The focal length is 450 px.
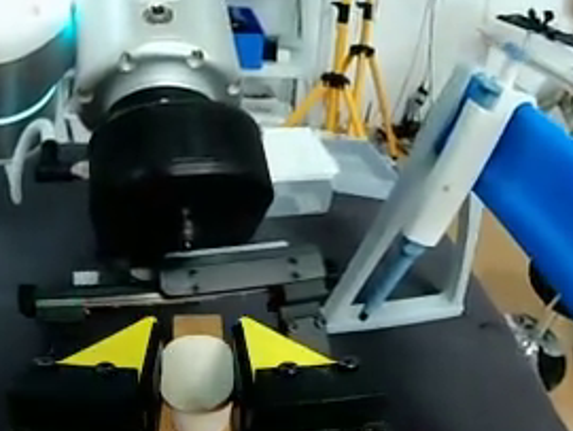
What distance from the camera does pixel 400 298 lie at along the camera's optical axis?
490mm

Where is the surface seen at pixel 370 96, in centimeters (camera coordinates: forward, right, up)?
(253.3, 50.5, 67.8)

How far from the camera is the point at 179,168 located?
133mm

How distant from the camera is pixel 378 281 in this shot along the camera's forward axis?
340 mm

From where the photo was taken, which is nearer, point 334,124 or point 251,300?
point 251,300

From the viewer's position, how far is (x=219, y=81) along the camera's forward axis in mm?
224

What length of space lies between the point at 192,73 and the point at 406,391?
1.104ft

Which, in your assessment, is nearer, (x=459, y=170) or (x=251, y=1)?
(x=459, y=170)

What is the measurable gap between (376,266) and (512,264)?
1681 millimetres

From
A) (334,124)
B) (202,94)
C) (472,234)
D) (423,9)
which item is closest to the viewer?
(202,94)

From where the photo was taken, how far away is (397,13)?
2.321 metres

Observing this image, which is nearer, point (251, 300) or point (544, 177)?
point (544, 177)

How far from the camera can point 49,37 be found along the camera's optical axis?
0.754 feet

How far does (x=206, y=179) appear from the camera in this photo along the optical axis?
0.139 meters

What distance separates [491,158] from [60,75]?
0.303m

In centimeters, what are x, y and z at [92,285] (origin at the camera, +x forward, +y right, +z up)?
(18.7, -8.6, -3.3)

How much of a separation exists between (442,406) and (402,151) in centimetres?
227.9

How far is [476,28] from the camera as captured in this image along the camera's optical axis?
2481 mm

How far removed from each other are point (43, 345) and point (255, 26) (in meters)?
1.731

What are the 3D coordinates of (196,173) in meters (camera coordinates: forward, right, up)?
(0.135, -0.028, 0.013)

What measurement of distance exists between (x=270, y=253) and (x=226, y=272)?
0.88 inches

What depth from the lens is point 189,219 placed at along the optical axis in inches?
6.01

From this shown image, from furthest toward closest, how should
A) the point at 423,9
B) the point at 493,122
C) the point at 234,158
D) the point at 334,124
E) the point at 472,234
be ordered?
the point at 423,9 > the point at 334,124 > the point at 472,234 > the point at 493,122 > the point at 234,158
